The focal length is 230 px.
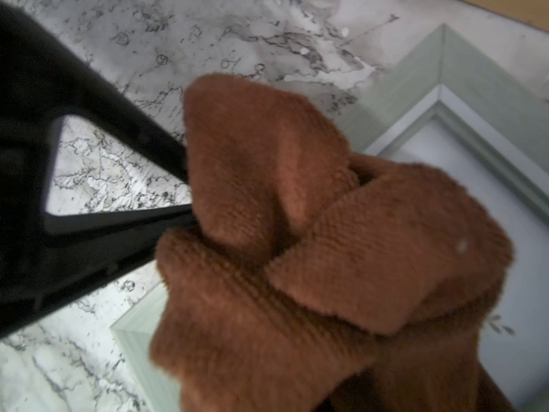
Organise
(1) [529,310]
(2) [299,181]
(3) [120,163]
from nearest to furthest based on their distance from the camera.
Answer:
(2) [299,181]
(1) [529,310]
(3) [120,163]

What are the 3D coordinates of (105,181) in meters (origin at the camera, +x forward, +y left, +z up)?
(0.149, 0.108, 0.015)

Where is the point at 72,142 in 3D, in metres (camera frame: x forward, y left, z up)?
(0.159, 0.138, 0.041)

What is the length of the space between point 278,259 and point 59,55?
0.217ft

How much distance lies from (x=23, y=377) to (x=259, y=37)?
0.24 meters

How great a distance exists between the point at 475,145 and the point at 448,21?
0.219 feet

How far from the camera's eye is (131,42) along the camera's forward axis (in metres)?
0.16

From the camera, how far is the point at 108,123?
0.06 metres

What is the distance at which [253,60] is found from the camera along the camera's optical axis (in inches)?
5.45

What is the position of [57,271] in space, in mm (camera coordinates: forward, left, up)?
(62, 57, -16)

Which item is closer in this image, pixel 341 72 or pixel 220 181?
pixel 220 181

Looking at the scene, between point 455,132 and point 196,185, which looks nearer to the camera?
point 196,185

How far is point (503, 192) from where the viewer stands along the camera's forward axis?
0.10m

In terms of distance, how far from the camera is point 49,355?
0.14 m

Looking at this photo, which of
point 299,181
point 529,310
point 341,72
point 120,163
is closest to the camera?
point 299,181

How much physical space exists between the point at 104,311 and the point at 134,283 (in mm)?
24

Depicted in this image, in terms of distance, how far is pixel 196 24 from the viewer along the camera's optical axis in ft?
0.49

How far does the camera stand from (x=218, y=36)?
0.15m

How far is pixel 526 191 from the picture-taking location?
9.4 cm

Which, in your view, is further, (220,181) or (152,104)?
(152,104)

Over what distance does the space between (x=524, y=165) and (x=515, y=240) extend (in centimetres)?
3.0

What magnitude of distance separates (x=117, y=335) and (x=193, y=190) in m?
0.09

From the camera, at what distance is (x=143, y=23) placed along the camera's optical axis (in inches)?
6.31
